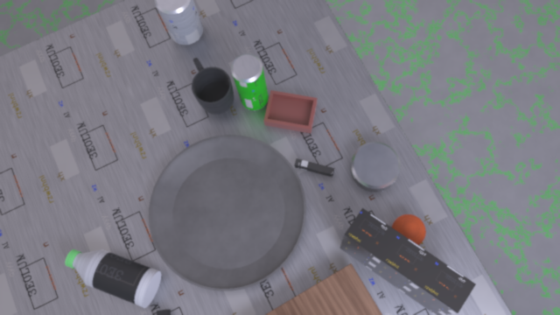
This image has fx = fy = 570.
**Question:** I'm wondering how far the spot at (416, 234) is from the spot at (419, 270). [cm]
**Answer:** 12

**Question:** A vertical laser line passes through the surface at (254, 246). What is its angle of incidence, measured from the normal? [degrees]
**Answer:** 0

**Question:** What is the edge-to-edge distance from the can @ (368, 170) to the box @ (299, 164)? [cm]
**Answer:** 3

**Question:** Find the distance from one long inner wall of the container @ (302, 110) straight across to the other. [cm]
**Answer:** 5

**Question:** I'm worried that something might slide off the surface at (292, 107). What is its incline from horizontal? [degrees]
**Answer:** 0

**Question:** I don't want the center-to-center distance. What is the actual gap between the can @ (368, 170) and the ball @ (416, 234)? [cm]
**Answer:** 5

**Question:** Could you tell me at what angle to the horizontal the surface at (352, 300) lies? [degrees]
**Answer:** 0

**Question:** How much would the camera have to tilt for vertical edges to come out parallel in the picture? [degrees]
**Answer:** 73

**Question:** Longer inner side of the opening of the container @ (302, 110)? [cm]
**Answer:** 8

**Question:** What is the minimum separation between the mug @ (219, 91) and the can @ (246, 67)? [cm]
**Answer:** 1

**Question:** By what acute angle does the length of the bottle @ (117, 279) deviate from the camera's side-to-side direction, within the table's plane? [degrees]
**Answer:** 20

